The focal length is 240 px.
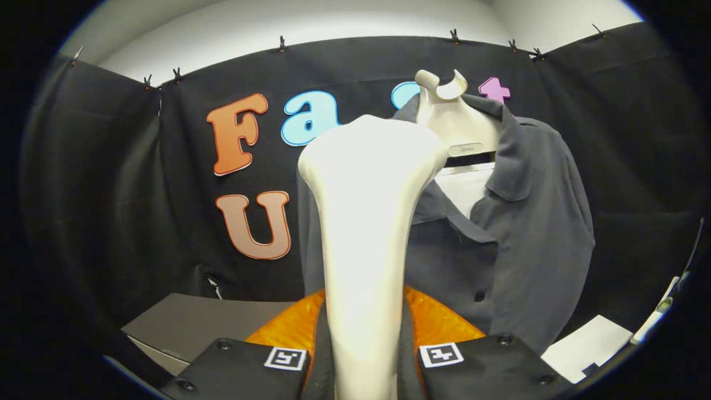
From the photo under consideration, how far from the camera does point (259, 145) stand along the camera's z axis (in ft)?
2.736

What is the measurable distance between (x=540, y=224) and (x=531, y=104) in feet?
3.447

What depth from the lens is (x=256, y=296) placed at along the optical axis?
0.965 m

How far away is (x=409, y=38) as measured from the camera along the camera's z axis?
0.795 meters

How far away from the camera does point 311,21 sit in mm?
781

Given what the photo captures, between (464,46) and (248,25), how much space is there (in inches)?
43.42

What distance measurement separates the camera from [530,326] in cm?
23.0

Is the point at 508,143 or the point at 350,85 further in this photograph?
the point at 350,85

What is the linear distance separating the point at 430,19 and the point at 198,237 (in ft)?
5.597

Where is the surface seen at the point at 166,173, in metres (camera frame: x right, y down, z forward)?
(-0.827, -0.111, 0.761)

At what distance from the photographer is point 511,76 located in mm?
815

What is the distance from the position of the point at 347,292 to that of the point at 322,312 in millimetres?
25

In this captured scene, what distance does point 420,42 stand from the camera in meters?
0.800

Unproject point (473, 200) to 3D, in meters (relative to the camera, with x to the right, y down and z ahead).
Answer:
(0.135, 0.002, 0.246)

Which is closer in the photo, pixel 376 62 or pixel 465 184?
pixel 465 184

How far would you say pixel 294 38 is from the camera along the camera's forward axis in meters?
0.783

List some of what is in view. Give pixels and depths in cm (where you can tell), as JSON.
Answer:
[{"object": "plain dark grey buttoned shirt", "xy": [527, 230], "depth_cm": 23.9}, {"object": "glossy cream plastic garment steamer", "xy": [366, 238], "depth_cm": 10.5}, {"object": "cream hanger", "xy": [454, 114]}]
